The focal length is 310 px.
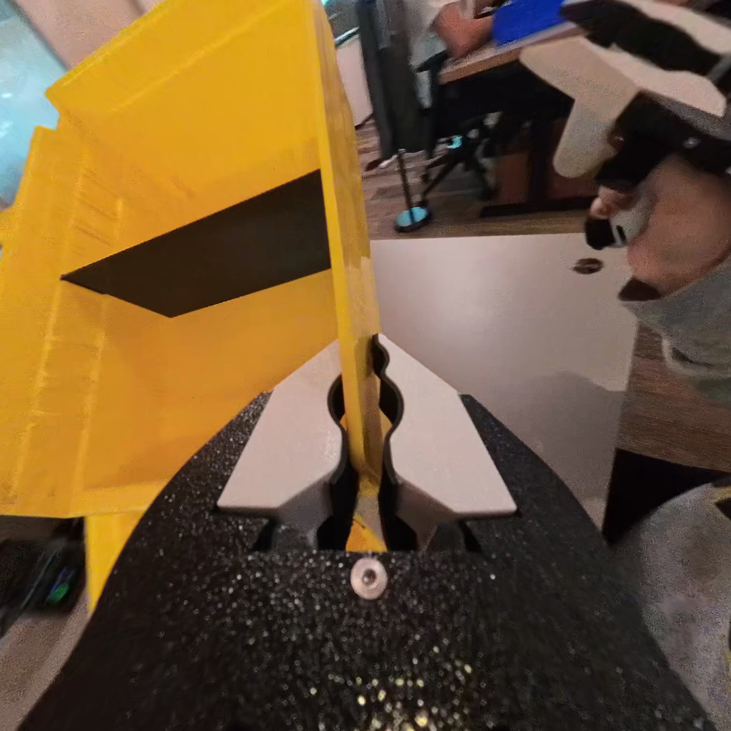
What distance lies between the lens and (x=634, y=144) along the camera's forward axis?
168 millimetres

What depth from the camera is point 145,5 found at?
114.14 inches

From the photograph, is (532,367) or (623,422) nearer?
(532,367)

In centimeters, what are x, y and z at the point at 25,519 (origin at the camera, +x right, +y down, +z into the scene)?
(-52.5, 23.8, 47.4)

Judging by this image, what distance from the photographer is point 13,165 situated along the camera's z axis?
2545 millimetres

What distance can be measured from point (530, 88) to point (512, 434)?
177.9 centimetres

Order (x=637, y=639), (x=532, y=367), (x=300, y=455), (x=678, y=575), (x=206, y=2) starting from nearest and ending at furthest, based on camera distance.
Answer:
(x=637, y=639), (x=300, y=455), (x=206, y=2), (x=678, y=575), (x=532, y=367)

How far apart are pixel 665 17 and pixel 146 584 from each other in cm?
32.8

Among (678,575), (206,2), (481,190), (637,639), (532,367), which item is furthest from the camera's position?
(481,190)

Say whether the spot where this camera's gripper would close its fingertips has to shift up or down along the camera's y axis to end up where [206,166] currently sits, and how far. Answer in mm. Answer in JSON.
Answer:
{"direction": "up", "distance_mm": 155}

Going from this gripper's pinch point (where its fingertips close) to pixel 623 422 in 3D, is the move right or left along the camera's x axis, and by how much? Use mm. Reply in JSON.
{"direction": "right", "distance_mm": 751}

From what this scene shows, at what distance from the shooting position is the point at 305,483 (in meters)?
0.068

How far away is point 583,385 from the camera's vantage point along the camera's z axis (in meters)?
0.328

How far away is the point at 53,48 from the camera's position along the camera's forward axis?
2.524 meters

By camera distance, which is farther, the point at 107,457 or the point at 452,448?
the point at 107,457

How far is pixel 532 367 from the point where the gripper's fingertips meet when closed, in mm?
288

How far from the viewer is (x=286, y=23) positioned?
0.193m

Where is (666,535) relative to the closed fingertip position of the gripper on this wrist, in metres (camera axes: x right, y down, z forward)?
(0.264, 0.164, 0.117)

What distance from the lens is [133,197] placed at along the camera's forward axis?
0.852 feet

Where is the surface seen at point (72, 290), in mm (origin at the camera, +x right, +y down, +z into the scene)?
(-197, -50, 206)

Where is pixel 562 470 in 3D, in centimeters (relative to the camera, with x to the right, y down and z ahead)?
(18.5, 9.9, 28.9)

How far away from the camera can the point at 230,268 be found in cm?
21.0

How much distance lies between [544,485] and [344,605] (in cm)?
4.9

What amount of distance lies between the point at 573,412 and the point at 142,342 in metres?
0.401

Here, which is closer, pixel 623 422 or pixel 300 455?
pixel 300 455

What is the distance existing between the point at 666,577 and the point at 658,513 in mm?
70

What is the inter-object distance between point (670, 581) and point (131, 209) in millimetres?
531
